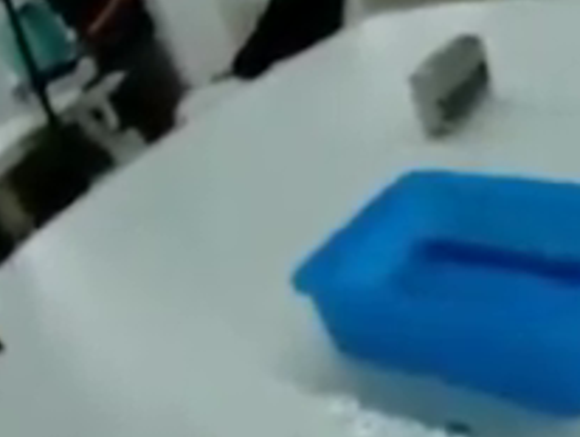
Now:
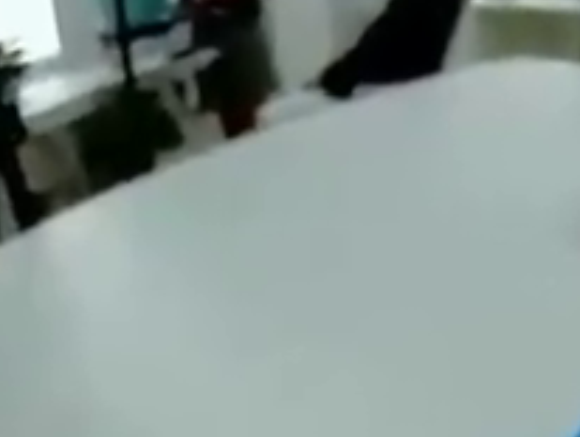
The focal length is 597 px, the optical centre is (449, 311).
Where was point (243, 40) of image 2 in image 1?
[144, 56]
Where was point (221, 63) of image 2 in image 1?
[129, 82]
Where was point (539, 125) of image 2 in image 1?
[387, 68]
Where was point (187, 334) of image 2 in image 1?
[151, 268]
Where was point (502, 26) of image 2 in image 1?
out of view
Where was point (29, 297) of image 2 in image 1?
[35, 289]
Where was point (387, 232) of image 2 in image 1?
[272, 173]
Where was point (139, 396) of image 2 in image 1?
[128, 309]
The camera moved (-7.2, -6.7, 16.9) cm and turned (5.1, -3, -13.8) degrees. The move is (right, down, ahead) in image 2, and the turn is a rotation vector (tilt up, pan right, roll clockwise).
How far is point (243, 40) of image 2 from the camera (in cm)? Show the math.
Match in image 1: (144, 56)
Lens distortion: too large to triangulate
Estimated depth ≈ 201.1 cm
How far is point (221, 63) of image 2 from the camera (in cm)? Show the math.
Match in image 1: (129, 82)
Lens distortion: too large to triangulate
Estimated depth ≈ 203.4 cm
